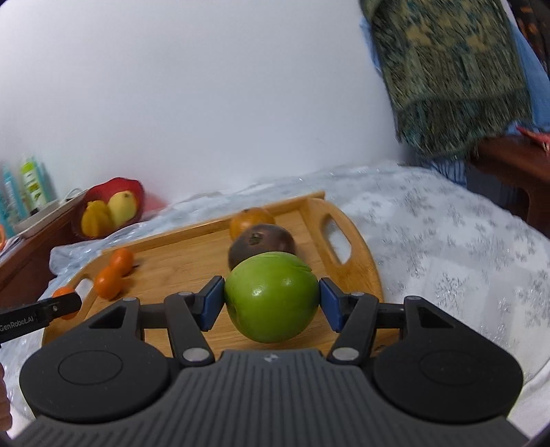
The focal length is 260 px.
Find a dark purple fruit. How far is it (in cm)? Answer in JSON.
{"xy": [261, 241], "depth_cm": 22.6}
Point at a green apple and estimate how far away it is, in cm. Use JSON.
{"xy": [271, 296], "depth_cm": 11.2}
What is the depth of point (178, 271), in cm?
29.4
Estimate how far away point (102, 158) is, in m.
0.64
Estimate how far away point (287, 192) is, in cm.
48.8
